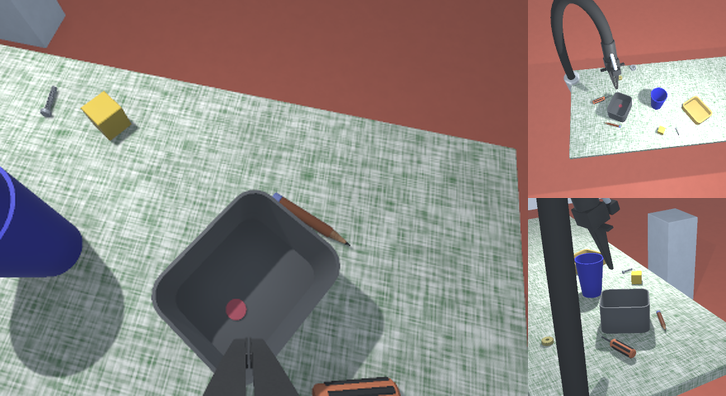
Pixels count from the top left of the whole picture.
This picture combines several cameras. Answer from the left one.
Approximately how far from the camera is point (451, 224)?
328 mm

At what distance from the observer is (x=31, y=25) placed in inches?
53.91

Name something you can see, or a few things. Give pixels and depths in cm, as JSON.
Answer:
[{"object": "cube", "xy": [106, 115], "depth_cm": 31.0}, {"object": "bin", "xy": [249, 273], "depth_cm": 29.0}, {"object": "coin", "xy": [235, 309], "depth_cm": 27.4}, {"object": "screwdriver", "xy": [354, 395], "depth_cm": 24.1}, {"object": "bolt", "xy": [49, 102], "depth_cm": 33.9}, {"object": "marker", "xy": [310, 220], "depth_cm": 30.6}]

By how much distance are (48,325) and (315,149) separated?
0.328 m

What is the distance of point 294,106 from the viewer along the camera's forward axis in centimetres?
37.0

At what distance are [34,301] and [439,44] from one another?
78.88 inches

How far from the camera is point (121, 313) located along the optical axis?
0.269m

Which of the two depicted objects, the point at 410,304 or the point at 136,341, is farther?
the point at 410,304

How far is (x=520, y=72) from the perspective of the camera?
162.2 cm

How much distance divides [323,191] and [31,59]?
1.328 feet

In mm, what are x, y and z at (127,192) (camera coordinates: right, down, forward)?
(-150, -6, 314)

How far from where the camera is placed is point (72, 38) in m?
1.519

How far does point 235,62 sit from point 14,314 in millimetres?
1502

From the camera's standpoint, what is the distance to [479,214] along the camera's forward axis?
1.099ft

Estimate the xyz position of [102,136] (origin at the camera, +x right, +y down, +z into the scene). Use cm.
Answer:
(-18.9, -7.1, 33.6)

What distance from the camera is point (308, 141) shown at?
353 millimetres
